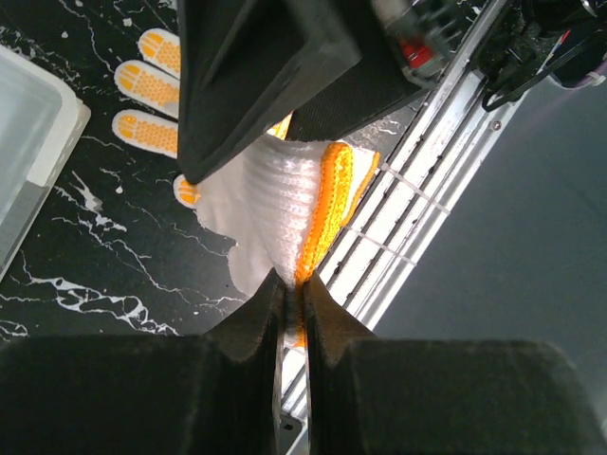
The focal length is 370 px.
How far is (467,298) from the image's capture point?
429 mm

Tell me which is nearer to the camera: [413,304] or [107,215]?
[107,215]

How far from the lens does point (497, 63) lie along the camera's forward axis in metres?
0.38

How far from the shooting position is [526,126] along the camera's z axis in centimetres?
40.6

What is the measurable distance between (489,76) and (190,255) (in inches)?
13.76

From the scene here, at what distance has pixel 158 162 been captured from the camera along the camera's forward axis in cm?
32.3

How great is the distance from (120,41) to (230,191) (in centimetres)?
22.4

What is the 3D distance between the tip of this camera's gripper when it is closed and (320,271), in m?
0.23

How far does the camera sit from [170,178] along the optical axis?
32.8 cm

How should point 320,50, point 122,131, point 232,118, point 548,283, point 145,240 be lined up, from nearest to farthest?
point 320,50
point 232,118
point 122,131
point 145,240
point 548,283

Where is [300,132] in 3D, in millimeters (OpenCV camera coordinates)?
(2, -53, 201)

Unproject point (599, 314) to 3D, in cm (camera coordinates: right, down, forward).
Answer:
(40.3, 11.1, 48.7)

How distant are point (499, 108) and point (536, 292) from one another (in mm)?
229

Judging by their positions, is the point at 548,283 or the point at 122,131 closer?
the point at 122,131

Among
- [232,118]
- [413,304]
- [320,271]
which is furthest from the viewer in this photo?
[413,304]

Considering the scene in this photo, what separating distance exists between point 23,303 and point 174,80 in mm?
233

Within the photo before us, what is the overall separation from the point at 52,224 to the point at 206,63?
10.54 inches

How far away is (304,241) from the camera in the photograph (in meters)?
0.12

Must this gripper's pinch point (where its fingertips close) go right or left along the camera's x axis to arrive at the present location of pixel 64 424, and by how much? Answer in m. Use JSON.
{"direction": "left", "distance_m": 0.018}

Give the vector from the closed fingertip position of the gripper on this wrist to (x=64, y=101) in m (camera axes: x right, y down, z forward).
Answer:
(-0.141, -0.098, 0.076)

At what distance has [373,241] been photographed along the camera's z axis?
1.278 feet

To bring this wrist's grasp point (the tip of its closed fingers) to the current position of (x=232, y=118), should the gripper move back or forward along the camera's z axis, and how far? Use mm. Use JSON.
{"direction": "back", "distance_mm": 32}

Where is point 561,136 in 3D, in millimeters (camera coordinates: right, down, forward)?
(302, -107, 419)

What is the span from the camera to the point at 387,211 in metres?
0.39

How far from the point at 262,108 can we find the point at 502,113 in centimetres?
38.0

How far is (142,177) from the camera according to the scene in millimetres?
322

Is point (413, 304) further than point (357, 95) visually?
Yes
